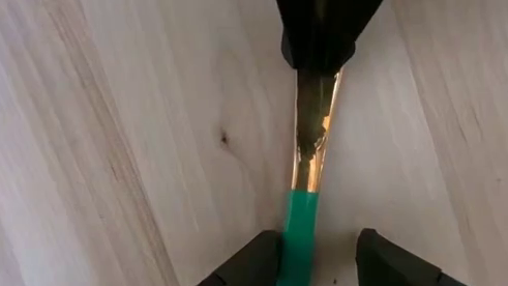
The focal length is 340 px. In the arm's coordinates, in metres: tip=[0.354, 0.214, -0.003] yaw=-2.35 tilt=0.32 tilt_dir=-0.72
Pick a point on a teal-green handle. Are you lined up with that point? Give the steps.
Teal-green handle: pixel (294, 270)
Where the gripper would land: (320, 242)
Error right in the picture ≈ -0.008 m
Error up in the picture ≈ -0.008 m
Picture right, in the arm's axes = (cos(yaw), sin(yaw)) = (cos(-2.35), sin(-2.35)) = (-0.703, -0.711)
Picture up, in the arm's axes = (-sin(yaw), cos(yaw)) = (0.711, -0.703)
Move = error right × picture right + error up × picture up = -0.008 × (-0.703, -0.711) + (-0.008) × (0.711, -0.703) = (0.000, 0.011) m
Target = tip + move = (0.354, 0.214) + (0.000, 0.011) = (0.354, 0.225) m
Length of the move = √(0.000² + 0.011²) = 0.011 m
Lined up (within 0.02 m)? 0.011 < 0.02, so yes
